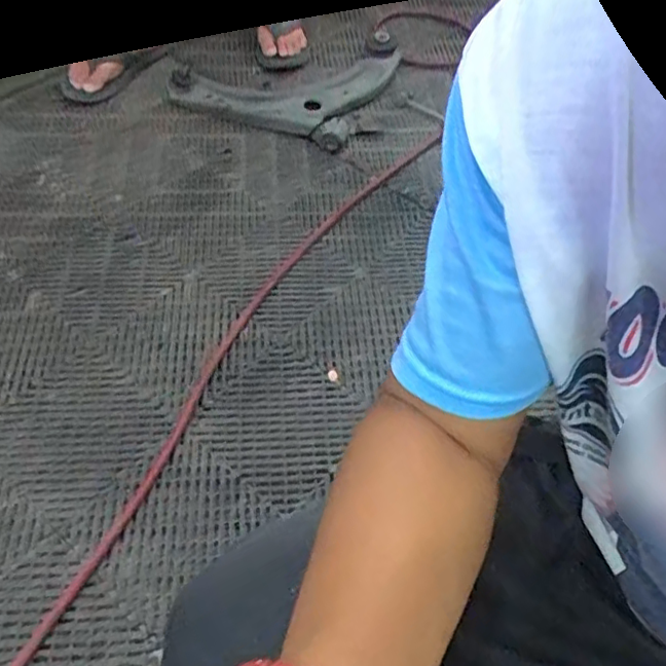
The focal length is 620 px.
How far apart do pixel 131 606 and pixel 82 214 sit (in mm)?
691

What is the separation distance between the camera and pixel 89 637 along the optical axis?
2.295 ft

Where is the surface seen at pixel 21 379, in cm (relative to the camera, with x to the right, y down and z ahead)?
(-44.3, 6.6, 88.0)

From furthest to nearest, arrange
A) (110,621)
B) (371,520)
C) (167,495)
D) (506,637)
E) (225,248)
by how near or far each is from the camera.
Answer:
(225,248)
(167,495)
(110,621)
(506,637)
(371,520)

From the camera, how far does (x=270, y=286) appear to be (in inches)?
39.51

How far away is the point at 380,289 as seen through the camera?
1021 mm

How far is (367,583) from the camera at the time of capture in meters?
0.27

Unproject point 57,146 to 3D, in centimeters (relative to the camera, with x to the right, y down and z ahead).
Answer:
(-49.4, -33.4, 110.8)

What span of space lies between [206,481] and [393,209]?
596mm

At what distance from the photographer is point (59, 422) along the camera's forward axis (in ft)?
2.80

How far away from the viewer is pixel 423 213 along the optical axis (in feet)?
3.69

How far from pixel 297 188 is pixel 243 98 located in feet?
0.92

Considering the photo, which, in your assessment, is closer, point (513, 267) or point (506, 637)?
point (513, 267)

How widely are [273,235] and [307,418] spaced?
365 mm

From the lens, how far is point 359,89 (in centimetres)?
127.5

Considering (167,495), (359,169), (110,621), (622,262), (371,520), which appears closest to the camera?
(622,262)

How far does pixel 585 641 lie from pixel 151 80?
3.996ft

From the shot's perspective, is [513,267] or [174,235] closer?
[513,267]

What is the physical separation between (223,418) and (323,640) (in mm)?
647

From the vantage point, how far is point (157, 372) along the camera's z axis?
91.1 cm

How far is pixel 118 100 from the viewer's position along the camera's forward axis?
1.19 meters

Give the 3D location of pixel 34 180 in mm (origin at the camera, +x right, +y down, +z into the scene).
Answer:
(-559, -286, 1158)

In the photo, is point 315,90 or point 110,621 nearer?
point 110,621
